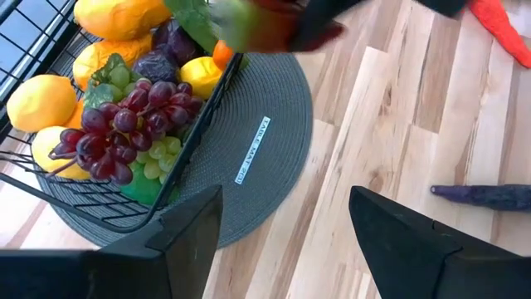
To swap the places of the yellow lemon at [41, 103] and the aubergine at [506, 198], which way in the image must the yellow lemon move, right or left?
=> right
Approaching the aubergine to sweep it apart from the yellow lemon: come at it from the left or right, in camera terms?
=> left
After a quarter turn clockwise of the image, which of the aubergine or the yellow lemon lies closer to the right edge?
=> the yellow lemon
In OpenGL-style texture coordinates with v = 0 at the bottom of the image, which has the greater v, the yellow lemon or the aubergine?
=> the yellow lemon
